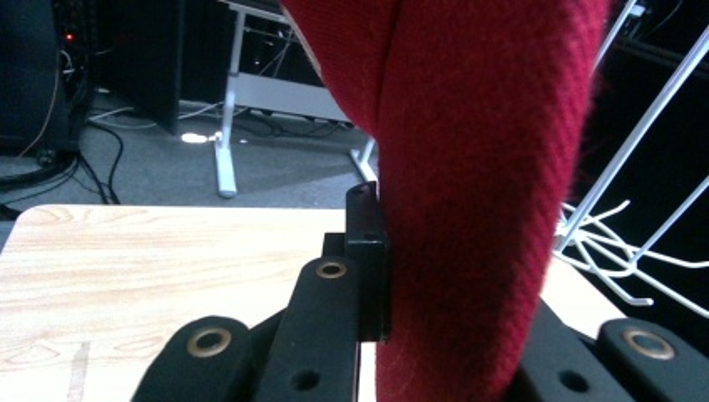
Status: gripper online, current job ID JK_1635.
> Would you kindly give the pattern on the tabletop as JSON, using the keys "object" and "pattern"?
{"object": "tabletop", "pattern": "wood grain"}
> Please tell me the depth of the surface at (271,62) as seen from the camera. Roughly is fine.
1733 mm
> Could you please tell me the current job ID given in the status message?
JK_1635
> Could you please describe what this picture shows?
A black robotic gripper holds a piece of red fabric above a light wood-grain table, with cables, metal stands and dark equipment in the background.
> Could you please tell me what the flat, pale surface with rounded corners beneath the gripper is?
A wooden-looking tabletop
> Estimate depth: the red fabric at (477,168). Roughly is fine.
54 mm
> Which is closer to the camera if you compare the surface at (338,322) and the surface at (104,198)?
the surface at (338,322)
